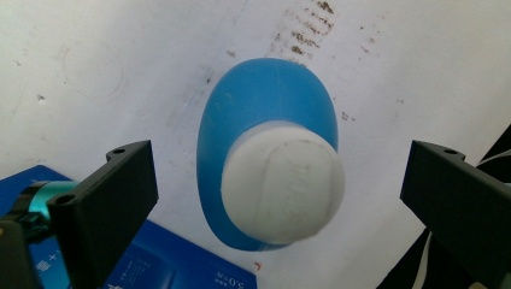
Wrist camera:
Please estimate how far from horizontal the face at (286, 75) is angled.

47°

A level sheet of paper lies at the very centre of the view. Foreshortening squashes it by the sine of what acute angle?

76°

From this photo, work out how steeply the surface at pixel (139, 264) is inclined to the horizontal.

88°

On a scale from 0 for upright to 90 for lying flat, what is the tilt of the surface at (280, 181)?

81°

